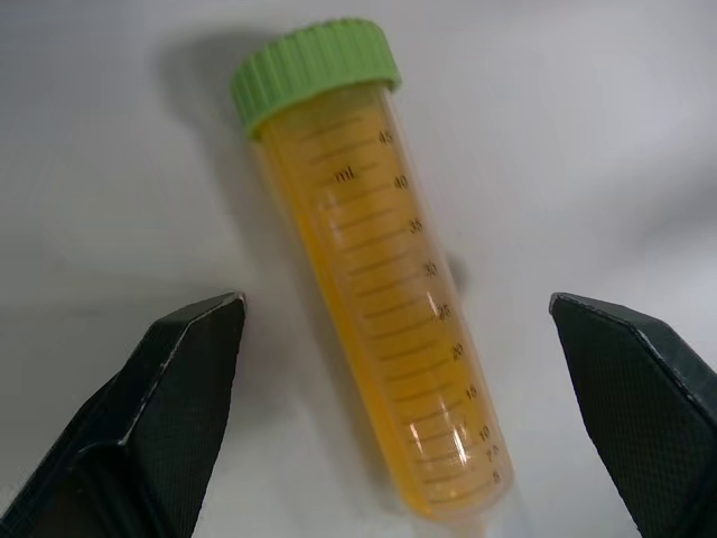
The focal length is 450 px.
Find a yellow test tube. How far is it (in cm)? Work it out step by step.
Position in the image: (381, 336)
Edge pixels: (295, 31), (476, 513)
Apparent size = sqrt((476 - 295)**2 + (513 - 31)**2) = 515 px
Real size ~ 12.0 cm
Distance from the camera = focal length * real size / apparent size = 450 * 12.0 / 515 = 10.5 cm
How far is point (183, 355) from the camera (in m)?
0.070
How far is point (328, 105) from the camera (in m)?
0.096
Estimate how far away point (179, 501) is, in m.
0.066
